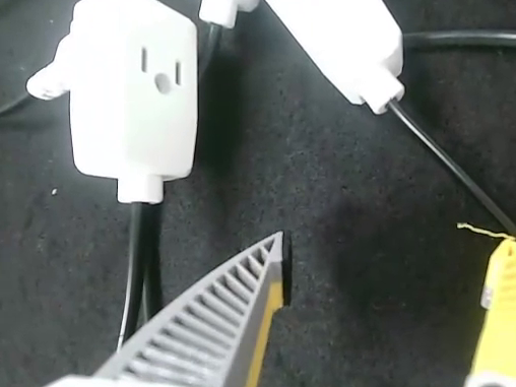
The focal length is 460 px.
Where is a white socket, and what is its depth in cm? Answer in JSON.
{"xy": [130, 89], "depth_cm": 11.9}
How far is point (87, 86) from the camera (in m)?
0.12
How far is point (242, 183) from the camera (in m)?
0.15
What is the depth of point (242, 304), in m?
0.10
